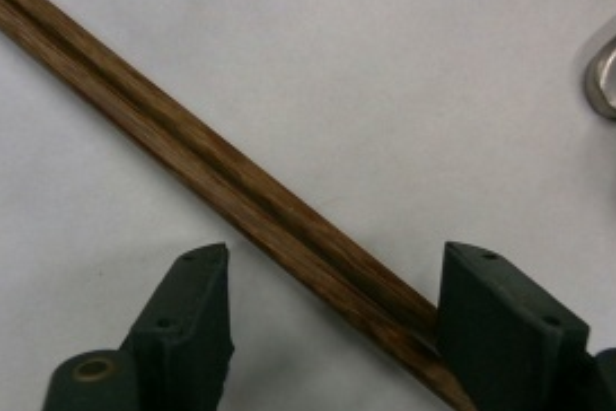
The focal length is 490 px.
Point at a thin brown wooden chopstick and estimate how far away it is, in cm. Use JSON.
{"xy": [380, 305], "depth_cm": 11.2}
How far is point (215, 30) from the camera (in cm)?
11.3
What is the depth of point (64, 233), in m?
0.105
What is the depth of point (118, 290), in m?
0.106
